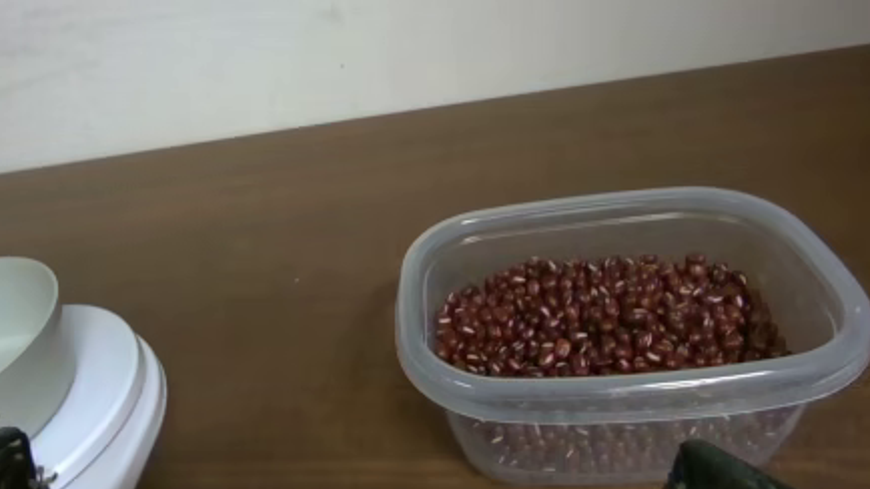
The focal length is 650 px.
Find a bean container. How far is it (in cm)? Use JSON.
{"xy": [592, 429], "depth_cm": 22.0}
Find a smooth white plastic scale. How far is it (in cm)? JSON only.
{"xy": [93, 443], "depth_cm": 27.7}
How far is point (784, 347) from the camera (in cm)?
24.7
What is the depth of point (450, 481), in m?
0.272
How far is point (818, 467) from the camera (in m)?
0.246
